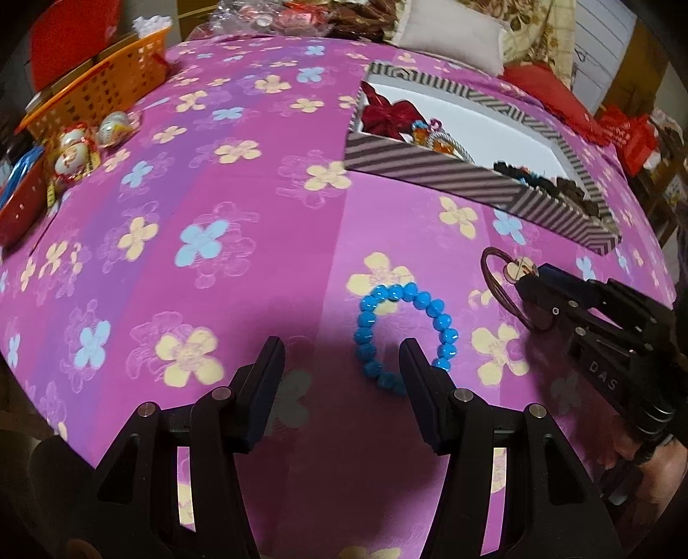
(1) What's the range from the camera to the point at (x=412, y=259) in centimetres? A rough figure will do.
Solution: Roughly 17 cm.
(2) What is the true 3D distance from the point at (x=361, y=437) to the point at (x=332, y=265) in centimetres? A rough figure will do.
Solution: Roughly 10 cm.
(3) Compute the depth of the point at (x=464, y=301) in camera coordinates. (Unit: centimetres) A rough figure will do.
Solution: Roughly 16 cm.
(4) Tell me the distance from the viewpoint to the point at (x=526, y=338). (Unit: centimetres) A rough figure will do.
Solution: Roughly 15 cm.
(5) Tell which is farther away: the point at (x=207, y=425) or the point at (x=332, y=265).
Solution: The point at (x=332, y=265).
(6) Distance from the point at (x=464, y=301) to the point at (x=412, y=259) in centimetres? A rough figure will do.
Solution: Roughly 4 cm.
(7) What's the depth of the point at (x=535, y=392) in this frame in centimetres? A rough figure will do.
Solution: Roughly 13 cm.
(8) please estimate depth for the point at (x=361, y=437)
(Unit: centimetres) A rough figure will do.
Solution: Roughly 12 cm.
